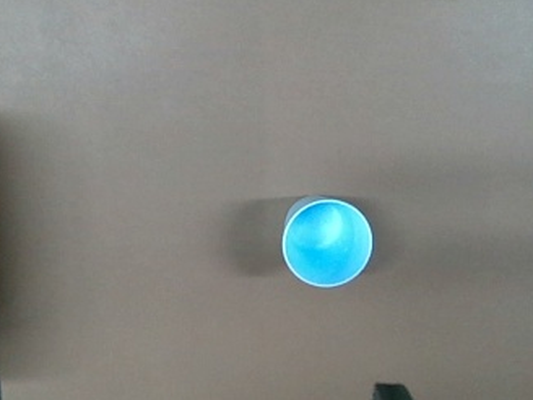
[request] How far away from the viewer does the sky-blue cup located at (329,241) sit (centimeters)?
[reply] About 60.7 centimeters.
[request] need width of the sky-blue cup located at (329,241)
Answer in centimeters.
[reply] About 8.5 centimeters.
